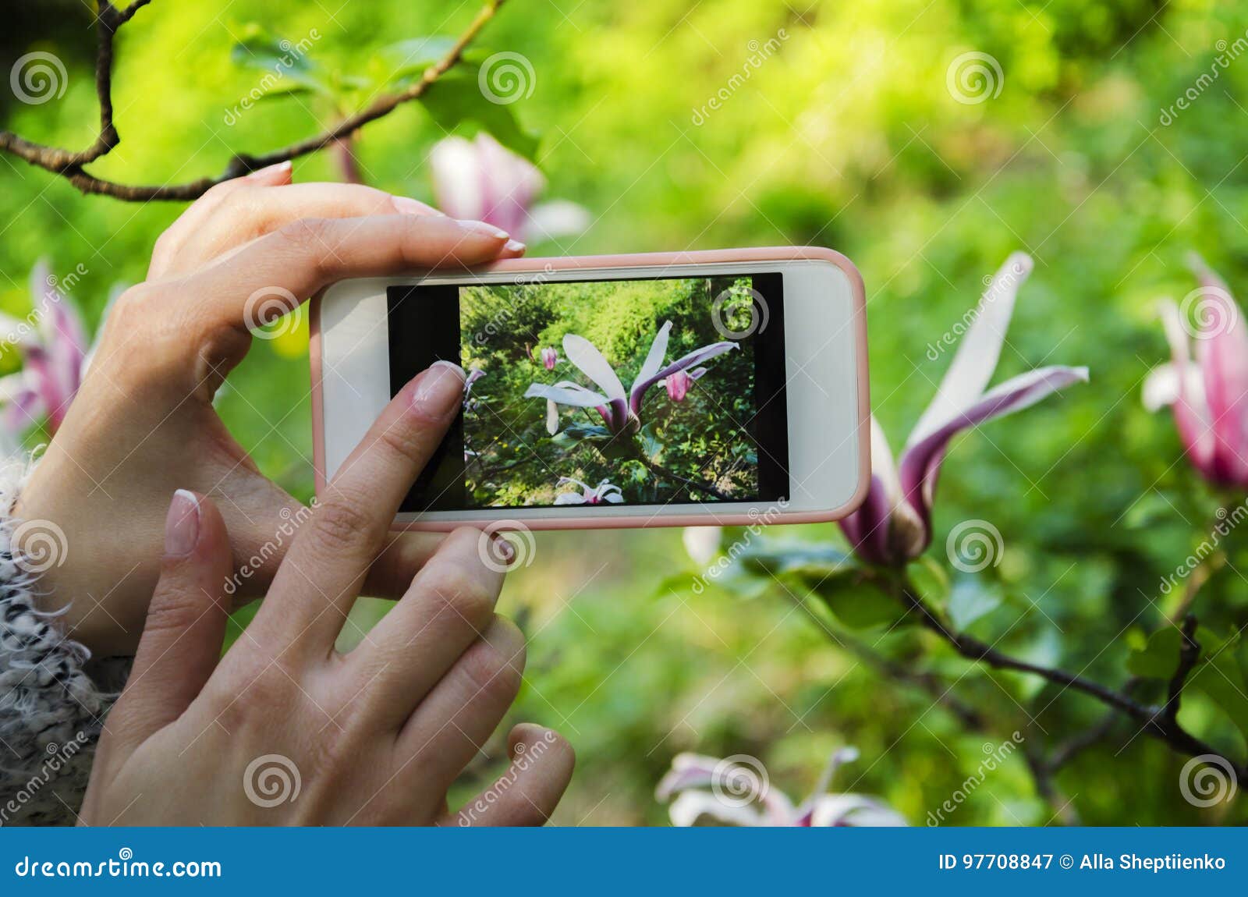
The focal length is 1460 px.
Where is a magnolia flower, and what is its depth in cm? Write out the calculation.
Pixel: (945, 420)
Edge pixels: (865, 559), (1029, 257)
Apparent size = sqrt((1029 - 865)**2 + (559 - 257)**2) = 344 px
True size ~ 9.4 cm
Distance = focal length * true size / apparent size = 1460 * 9.4 / 344 = 39.9 cm
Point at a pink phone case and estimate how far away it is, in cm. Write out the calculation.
Pixel: (638, 261)
Edge pixels: (313, 426), (863, 366)
Apparent size = sqrt((863 - 313)**2 + (426 - 366)**2) = 553 px
True size ~ 14.7 cm
Distance = focal length * true size / apparent size = 1460 * 14.7 / 553 = 38.8 cm
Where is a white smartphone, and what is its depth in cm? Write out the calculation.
Pixel: (615, 386)
Edge pixels: (315, 382), (865, 393)
Apparent size = sqrt((865 - 315)**2 + (393 - 382)**2) = 550 px
True size ~ 14.7 cm
Distance = focal length * true size / apparent size = 1460 * 14.7 / 550 = 39.0 cm
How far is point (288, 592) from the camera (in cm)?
34.9
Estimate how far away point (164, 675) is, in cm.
35.9
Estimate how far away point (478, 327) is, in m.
0.389
